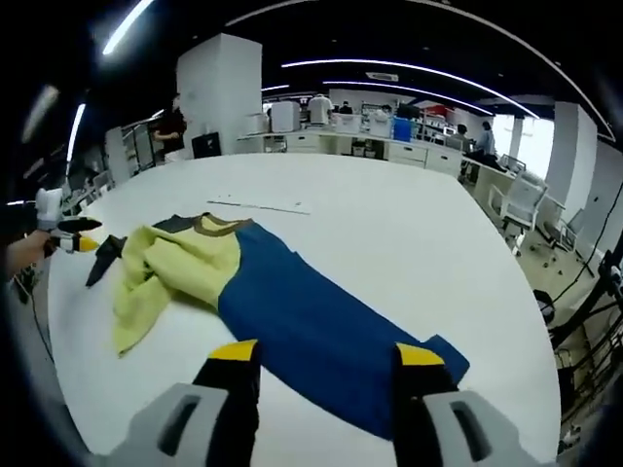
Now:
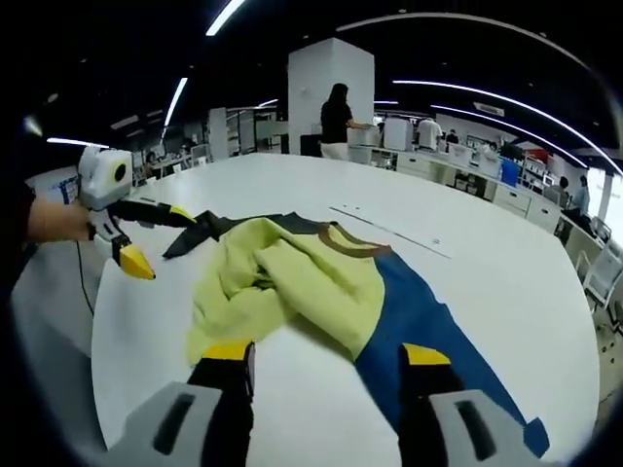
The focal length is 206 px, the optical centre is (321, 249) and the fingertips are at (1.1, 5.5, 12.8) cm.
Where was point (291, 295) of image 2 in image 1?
[166, 276]
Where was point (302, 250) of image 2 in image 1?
[171, 241]
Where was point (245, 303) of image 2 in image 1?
[138, 292]
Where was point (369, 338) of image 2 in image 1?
[221, 291]
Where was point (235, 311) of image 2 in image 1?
[132, 301]
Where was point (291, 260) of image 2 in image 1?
[164, 250]
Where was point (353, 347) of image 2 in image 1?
[213, 301]
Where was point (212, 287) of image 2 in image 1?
[121, 292]
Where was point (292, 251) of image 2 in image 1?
[164, 244]
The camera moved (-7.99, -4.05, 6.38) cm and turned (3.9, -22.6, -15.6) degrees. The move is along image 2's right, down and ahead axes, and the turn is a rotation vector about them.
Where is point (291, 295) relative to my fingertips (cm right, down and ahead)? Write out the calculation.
In image 1: (166, 276)
Lens distortion: too large to triangulate
Depth by eye: about 20.6 cm
Right of the camera = (x - centre x) * depth / focal length = (291 - 321) * 20.6 / 206 = -3.0 cm
Down from the camera = (y - centre y) * depth / focal length = (295 - 249) * 20.6 / 206 = 4.6 cm
From the fingertips = (right, down, depth) - fingertips = (-3.0, 4.6, 20.6) - (1.1, 5.5, 12.8) = (-4.1, -0.9, 7.8) cm
Would closing now pinch that exact spot? no
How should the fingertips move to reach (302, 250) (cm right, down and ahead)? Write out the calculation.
In image 1: (171, 241)
Lens distortion: too large to triangulate
Depth by eye: about 25.3 cm
Right of the camera = (x - centre x) * depth / focal length = (302 - 321) * 25.3 / 206 = -2.3 cm
Down from the camera = (y - centre y) * depth / focal length = (250 - 249) * 25.3 / 206 = 0.1 cm
From the fingertips = (right, down, depth) - fingertips = (-2.3, 0.1, 25.3) - (1.1, 5.5, 12.8) = (-3.4, -5.4, 12.5) cm
Would closing now pinch that exact spot? no
